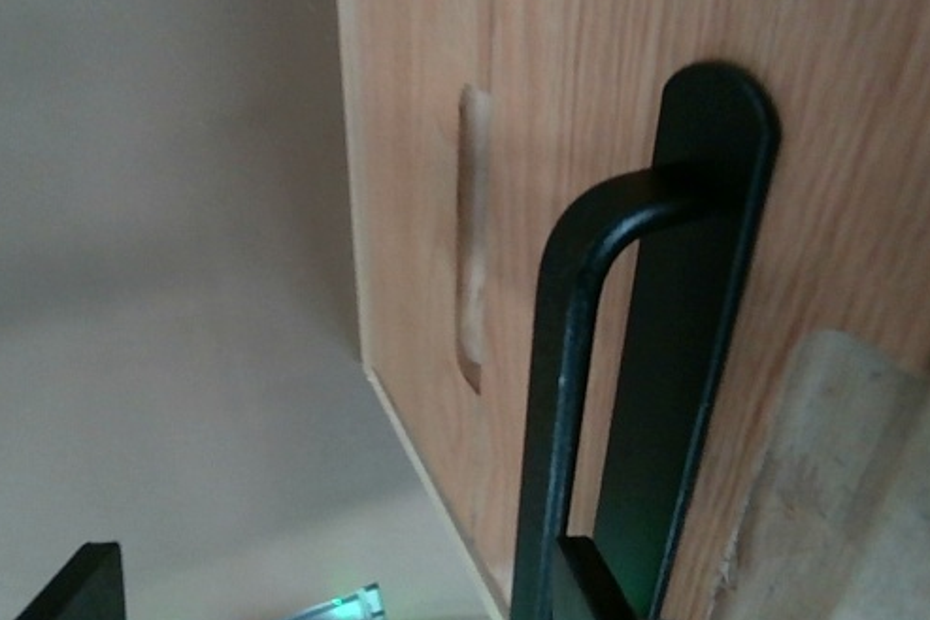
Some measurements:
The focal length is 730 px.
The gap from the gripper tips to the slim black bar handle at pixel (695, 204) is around 100 mm.
